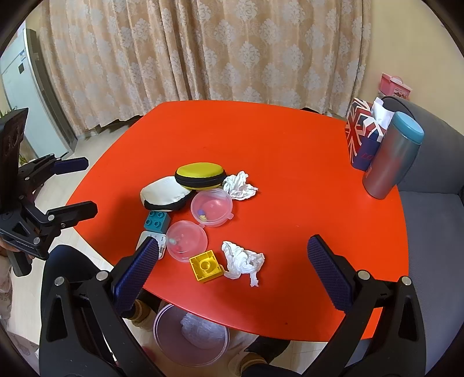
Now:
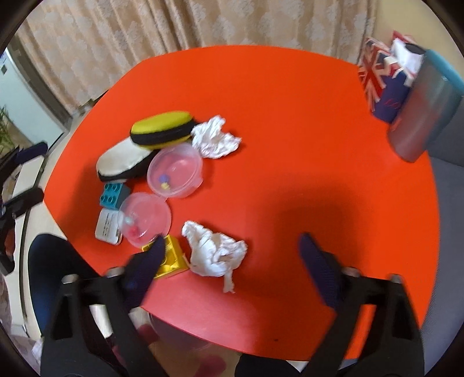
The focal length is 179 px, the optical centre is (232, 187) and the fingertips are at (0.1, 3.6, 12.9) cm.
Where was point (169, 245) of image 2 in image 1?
[210, 257]
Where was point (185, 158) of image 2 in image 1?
[218, 199]
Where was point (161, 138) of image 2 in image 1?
[204, 183]
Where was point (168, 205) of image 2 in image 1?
[205, 231]
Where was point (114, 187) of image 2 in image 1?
[159, 214]
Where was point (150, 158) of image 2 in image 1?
[191, 196]
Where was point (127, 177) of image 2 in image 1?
[172, 208]
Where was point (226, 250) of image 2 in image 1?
[254, 257]
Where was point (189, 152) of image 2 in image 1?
[221, 195]
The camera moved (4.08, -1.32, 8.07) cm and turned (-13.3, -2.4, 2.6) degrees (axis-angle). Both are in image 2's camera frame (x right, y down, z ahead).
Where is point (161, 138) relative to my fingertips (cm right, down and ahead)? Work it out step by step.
In image 1: (204, 183)
Lens distortion: too large to triangulate
Depth by eye ≈ 16.8 cm
Right of the camera ≈ -7.2 cm
Down from the camera ≈ -5.1 cm
From the fingertips = (right, down, depth) - fingertips = (-7.2, -5.1, 16.8) - (0.1, 3.6, 12.9) = (-7.3, -8.7, 3.9) cm
Is that point where the fingertips would close? no
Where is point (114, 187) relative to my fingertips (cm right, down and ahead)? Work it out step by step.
In image 1: (159, 214)
Lens distortion: too large to triangulate
Depth by eye ≈ 18.0 cm
Right of the camera ≈ -14.1 cm
Down from the camera ≈ -0.1 cm
From the fingertips = (right, down, depth) - fingertips = (-14.1, -0.1, 18.0) - (0.1, 3.6, 12.9) = (-14.2, -3.7, 5.1) cm
Is that point where the fingertips would close? no
